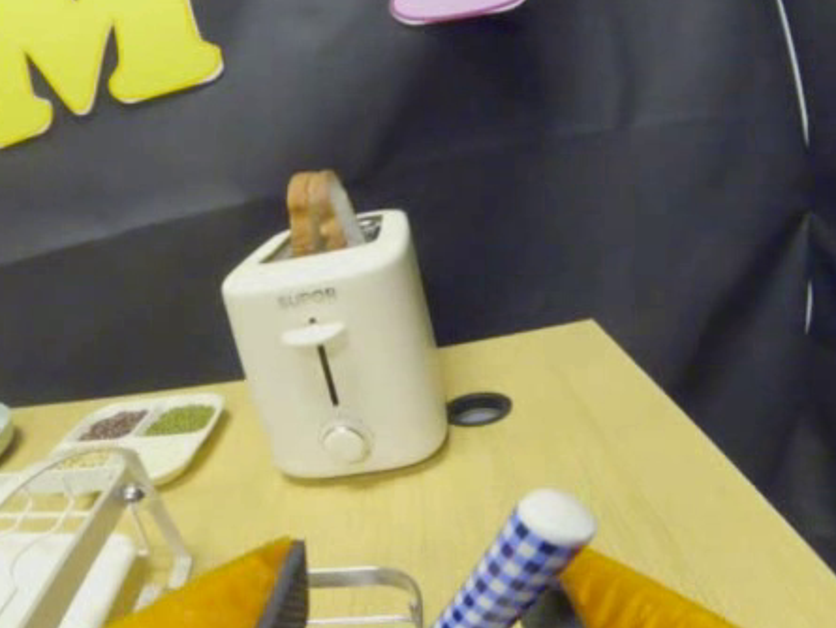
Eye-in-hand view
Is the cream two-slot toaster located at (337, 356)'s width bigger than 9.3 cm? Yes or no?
Yes.
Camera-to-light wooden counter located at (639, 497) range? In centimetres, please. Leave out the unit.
30.9
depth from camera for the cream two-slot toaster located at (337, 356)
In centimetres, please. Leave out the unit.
35.9
